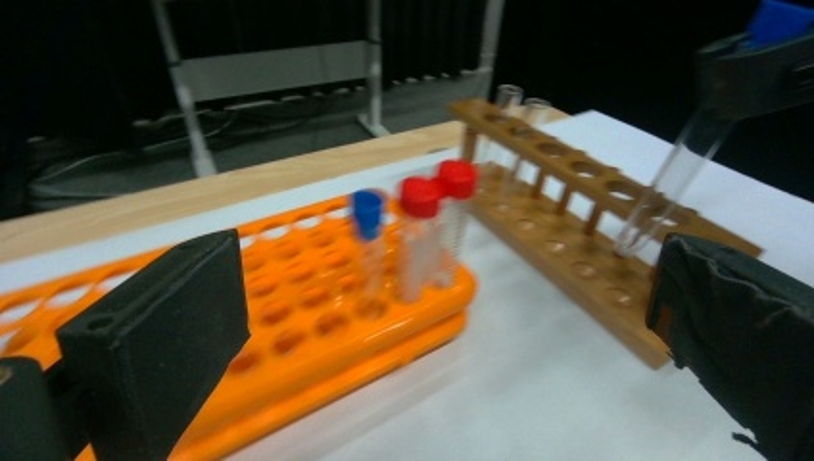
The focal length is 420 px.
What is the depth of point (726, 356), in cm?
6.8
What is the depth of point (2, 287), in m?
0.286
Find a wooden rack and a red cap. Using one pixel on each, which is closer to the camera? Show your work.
Wooden rack: at (555, 239), depth ≈ 33.0 cm
Red cap: at (423, 193), depth ≈ 18.3 cm
Comparison: 18.3 < 33.0
Answer: red cap
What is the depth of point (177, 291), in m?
0.066
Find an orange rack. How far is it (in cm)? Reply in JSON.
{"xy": [329, 340], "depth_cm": 20.5}
